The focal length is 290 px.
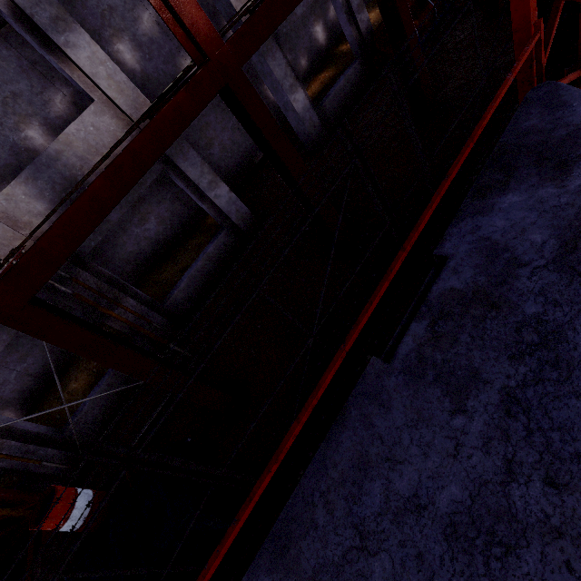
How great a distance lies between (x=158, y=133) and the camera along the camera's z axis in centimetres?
362

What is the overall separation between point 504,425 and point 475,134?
1.78 m

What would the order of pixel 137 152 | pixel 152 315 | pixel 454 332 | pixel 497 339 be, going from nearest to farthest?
pixel 497 339 < pixel 454 332 < pixel 137 152 < pixel 152 315

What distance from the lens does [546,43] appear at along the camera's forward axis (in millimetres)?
3787

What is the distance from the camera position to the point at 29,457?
6.87m

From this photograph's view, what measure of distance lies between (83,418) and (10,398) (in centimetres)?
455

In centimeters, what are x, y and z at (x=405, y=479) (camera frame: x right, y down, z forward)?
(57, 94, 144)

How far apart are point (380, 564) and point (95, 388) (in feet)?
28.1

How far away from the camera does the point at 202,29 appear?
366 cm

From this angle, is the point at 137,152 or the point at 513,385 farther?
the point at 137,152

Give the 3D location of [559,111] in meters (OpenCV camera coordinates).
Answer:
(1.99, -1.32, 2.14)

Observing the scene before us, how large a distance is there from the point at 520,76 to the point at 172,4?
437 centimetres

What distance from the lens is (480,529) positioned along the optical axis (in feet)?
3.93

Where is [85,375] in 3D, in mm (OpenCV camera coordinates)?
(-6799, 2819, 9648)

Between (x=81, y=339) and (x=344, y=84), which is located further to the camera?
(x=344, y=84)

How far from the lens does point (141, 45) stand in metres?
9.68

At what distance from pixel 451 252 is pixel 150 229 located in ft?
37.2

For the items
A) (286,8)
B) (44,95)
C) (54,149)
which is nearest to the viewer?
(286,8)

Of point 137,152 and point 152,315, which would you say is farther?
point 152,315

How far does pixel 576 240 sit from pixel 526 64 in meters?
3.43

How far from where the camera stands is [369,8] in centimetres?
1454

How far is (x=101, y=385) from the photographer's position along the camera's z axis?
762cm

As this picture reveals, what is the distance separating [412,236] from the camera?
176 centimetres
